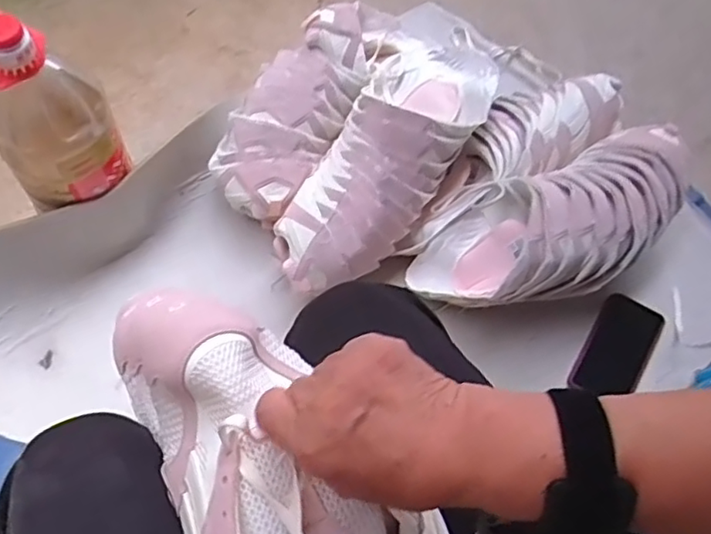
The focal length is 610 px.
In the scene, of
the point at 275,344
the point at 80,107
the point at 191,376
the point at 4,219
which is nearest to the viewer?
the point at 191,376

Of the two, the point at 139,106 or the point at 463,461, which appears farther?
the point at 139,106

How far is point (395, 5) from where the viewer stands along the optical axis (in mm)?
1148

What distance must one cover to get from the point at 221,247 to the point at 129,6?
550 millimetres

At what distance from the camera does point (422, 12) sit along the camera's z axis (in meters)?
1.145

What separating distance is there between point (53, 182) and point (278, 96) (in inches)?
12.99

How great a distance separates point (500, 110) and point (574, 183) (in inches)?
6.90

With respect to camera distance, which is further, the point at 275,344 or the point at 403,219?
the point at 403,219

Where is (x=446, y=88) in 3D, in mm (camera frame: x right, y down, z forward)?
(127, -252, 890)

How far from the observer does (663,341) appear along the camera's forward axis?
893 millimetres

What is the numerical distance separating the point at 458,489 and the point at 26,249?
0.737 m

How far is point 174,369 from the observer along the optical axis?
330 millimetres

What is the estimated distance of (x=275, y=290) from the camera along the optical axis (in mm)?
896

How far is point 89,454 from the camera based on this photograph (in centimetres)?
34.1

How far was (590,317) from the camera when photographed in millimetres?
903

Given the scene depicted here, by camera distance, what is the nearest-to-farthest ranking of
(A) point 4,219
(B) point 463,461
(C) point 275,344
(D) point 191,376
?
(B) point 463,461
(D) point 191,376
(C) point 275,344
(A) point 4,219

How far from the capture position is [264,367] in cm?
36.3

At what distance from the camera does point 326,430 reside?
0.871 ft

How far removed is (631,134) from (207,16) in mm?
757

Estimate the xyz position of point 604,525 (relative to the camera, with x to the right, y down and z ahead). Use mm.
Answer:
(109, 113, 271)

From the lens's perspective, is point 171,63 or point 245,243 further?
point 171,63

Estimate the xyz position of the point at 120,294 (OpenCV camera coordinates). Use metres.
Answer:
(-0.334, 0.038, 0.834)

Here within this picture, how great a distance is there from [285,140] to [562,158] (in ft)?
1.306
